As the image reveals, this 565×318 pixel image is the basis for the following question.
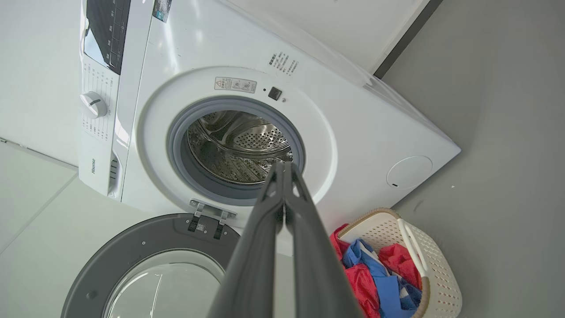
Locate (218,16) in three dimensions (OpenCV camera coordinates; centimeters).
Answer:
(-9.9, -22.6, 34.7)

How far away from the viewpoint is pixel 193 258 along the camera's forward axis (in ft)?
1.881

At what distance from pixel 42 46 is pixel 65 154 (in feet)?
2.122

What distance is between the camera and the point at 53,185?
111.9cm

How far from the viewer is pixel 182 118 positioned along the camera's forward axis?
479 millimetres

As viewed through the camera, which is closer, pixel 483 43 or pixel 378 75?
pixel 483 43

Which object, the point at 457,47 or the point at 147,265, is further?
the point at 457,47

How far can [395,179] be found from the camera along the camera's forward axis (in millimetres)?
561

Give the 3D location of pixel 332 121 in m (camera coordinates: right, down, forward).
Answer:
(0.110, -0.074, 0.457)

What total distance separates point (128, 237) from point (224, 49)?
0.507 meters

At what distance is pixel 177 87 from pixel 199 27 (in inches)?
5.17

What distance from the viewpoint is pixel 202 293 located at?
559 millimetres

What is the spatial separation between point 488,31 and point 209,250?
3.262 feet

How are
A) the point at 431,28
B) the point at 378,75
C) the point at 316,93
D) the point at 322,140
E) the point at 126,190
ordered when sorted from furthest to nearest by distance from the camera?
the point at 378,75 → the point at 431,28 → the point at 126,190 → the point at 322,140 → the point at 316,93

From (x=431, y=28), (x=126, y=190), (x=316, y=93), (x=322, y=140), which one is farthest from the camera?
(x=431, y=28)

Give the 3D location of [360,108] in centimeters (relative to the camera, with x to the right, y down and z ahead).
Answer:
(16.3, -9.7, 44.1)

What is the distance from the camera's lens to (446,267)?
424 millimetres

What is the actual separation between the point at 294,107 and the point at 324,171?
19.6cm

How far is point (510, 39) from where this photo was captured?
51.8 cm

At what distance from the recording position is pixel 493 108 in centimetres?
50.1

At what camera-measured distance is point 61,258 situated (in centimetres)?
88.0

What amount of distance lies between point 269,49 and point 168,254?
0.544m
